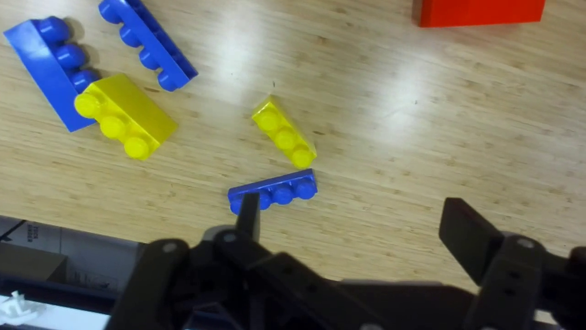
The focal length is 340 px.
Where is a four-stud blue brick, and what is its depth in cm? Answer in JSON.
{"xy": [279, 187], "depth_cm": 46.0}
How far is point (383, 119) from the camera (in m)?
0.455
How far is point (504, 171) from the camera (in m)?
0.491
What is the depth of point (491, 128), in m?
0.464
